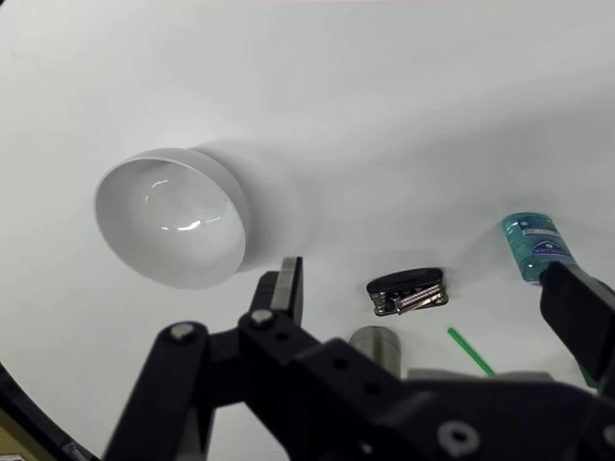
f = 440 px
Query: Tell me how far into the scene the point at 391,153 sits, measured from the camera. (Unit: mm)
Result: Roughly 433 mm.
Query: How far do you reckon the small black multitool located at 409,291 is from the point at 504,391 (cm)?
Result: Roughly 41.3 cm.
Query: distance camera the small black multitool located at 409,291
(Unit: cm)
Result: Roughly 49.1 cm.
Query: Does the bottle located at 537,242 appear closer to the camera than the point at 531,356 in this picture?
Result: Yes.
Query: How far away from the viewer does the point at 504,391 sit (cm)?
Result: Roughly 8.6 cm.
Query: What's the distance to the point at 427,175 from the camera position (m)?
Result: Roughly 0.440 m.
